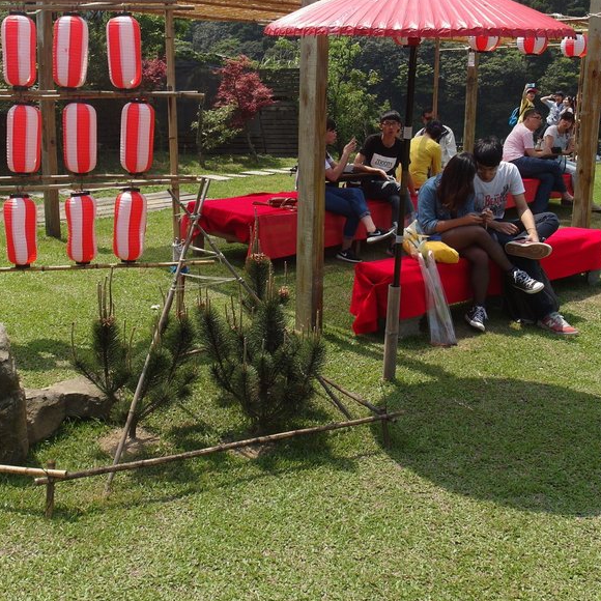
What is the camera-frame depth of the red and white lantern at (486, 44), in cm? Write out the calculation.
Opposite edges: (469, 43), (499, 43)
Real span across the line of sight ≈ 32.7 cm
Span in the image = 499 - 469 = 30 px
Focal length ≈ 750 px
Depth = focal length * real span / span in the image = 750 * 32.7 / 30 = 817.5 cm
